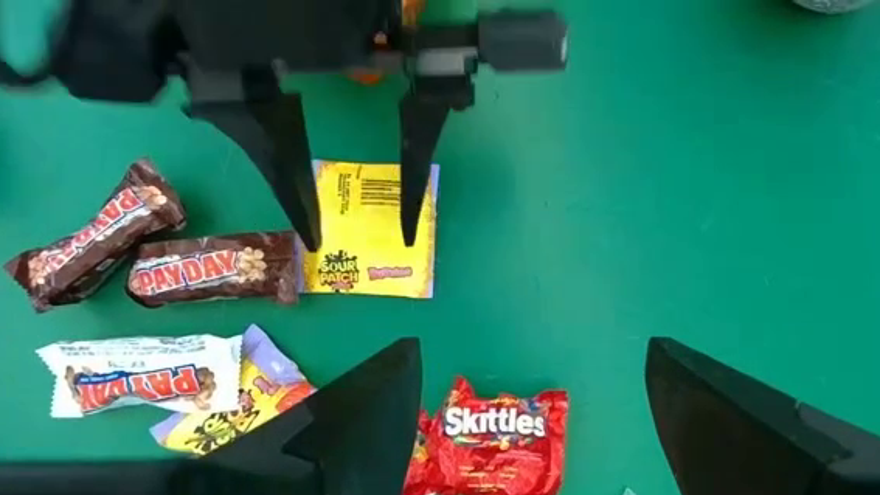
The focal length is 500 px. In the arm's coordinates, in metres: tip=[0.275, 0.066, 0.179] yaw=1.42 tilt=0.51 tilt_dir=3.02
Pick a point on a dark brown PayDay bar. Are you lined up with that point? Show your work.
Dark brown PayDay bar: at (61, 270)
Going straight down, the gripper lands at: (511, 355)
Offset right in the picture ≈ -0.235 m
Offset up in the picture ≈ 0.041 m
Picture right, in the arm's axes = (cos(yaw), sin(yaw)) = (cos(1.42), sin(1.42)) = (0.150, 0.989)
Picture up, in the arm's axes = (-sin(yaw), cos(yaw)) = (-0.989, 0.150)
Move = offset right · picture right + offset up · picture up = -0.235 · (0.150, 0.989) + 0.041 · (-0.989, 0.150) = (-0.076, -0.226) m
Goal = tip + move = (0.275, 0.066) + (-0.076, -0.226) = (0.199, -0.160) m
Length of the move = √((-0.076)² + (-0.226)²) = 0.238 m
Lined up (within 0.02 m)? 0.238 ≥ 0.02, so no
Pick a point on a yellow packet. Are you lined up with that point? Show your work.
Yellow packet: at (363, 263)
Going straight down, the gripper lands at: (511, 355)
Offset right in the picture ≈ -0.084 m
Offset up in the picture ≈ 0.051 m
Picture right, in the arm's axes = (cos(yaw), sin(yaw)) = (cos(1.42), sin(1.42)) = (0.150, 0.989)
Picture up, in the arm's axes = (-sin(yaw), cos(yaw)) = (-0.989, 0.150)
Move = offset right · picture right + offset up · picture up = -0.084 · (0.150, 0.989) + 0.051 · (-0.989, 0.150) = (-0.063, -0.075) m
Goal = tip + move = (0.275, 0.066) + (-0.063, -0.075) = (0.212, -0.009) m
Length of the move = √((-0.063)² + (-0.075)²) = 0.098 m
Lined up (within 0.02 m)? 0.098 ≥ 0.02, so no
